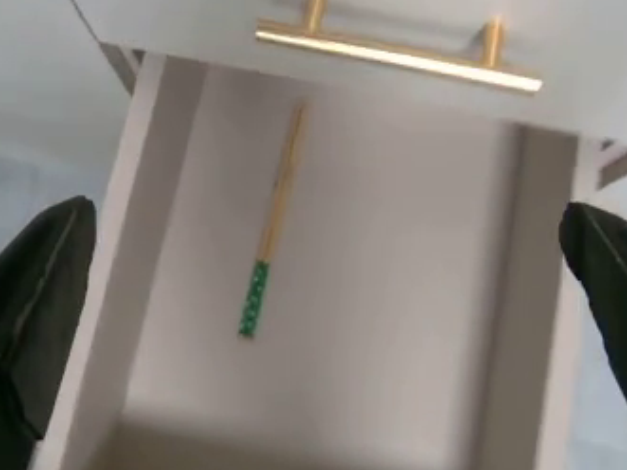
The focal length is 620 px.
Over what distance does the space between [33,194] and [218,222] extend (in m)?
0.484

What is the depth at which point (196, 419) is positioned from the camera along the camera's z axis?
0.567 meters

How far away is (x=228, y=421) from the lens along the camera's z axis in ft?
1.869

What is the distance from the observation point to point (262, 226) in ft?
2.019

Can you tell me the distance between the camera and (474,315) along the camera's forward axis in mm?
592

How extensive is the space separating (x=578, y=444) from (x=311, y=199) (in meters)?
0.587

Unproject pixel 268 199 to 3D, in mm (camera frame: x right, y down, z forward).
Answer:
(-46, -35, 615)

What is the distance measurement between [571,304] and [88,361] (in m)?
0.374

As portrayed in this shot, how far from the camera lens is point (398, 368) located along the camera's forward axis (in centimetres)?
58.7

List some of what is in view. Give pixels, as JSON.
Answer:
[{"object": "open cream drawer", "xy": [531, 366]}]

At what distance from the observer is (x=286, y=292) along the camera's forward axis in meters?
0.607

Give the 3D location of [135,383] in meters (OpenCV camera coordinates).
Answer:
(-0.166, 0.139, 0.567)

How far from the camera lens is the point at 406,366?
58.8 centimetres

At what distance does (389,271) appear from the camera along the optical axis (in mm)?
609

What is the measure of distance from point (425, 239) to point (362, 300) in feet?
0.283
